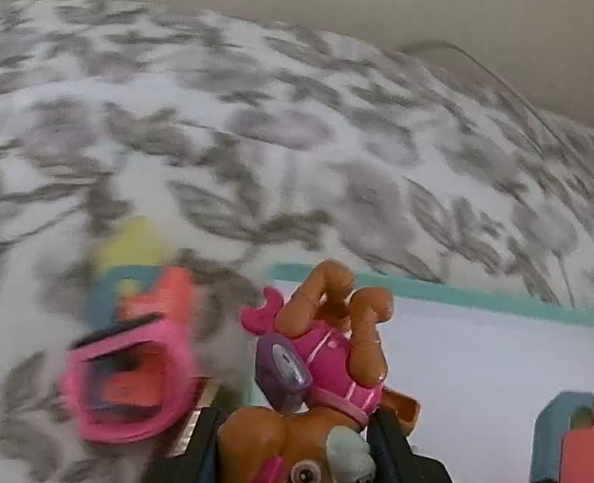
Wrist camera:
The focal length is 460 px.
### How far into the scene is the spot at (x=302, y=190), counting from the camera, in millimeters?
Its depth is about 289mm.

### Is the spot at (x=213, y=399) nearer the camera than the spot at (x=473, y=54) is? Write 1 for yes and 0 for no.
1

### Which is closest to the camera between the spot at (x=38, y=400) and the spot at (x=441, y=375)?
Closer: the spot at (x=38, y=400)

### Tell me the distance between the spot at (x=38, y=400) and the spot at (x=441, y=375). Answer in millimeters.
Looks like 212mm.

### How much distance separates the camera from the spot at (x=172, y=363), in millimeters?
Roughly 176mm from the viewpoint.

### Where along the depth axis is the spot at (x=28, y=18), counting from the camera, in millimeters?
Estimated at 359mm.

